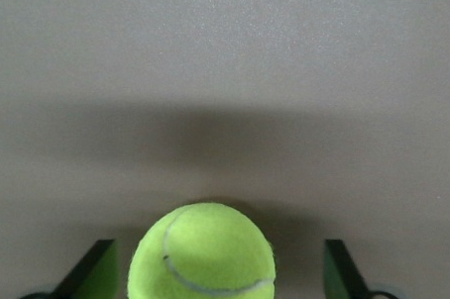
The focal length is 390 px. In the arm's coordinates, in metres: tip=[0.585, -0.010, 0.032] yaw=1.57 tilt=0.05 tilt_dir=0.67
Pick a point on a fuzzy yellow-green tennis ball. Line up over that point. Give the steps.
Fuzzy yellow-green tennis ball: pixel (201, 270)
Where the gripper would land: (220, 249)
Error right in the picture ≈ -0.007 m
Error up in the picture ≈ -0.001 m
Picture right, in the arm's axes = (cos(yaw), sin(yaw)) = (cos(1.57), sin(1.57)) = (0.001, 1.000)
Picture up, in the arm's axes = (-sin(yaw), cos(yaw)) = (-1.000, 0.001)
Move = error right × picture right + error up × picture up = -0.007 × (0.001, 1.000) + (-0.001) × (-1.000, 0.001) = (0.001, -0.007) m
Goal = tip + move = (0.585, -0.010) + (0.001, -0.007) = (0.586, -0.017) m
Length of the move = √(0.001² + (-0.007)²) = 0.007 m
Lined up to begin with (within 0.02 m)? 0.007 < 0.02, so yes
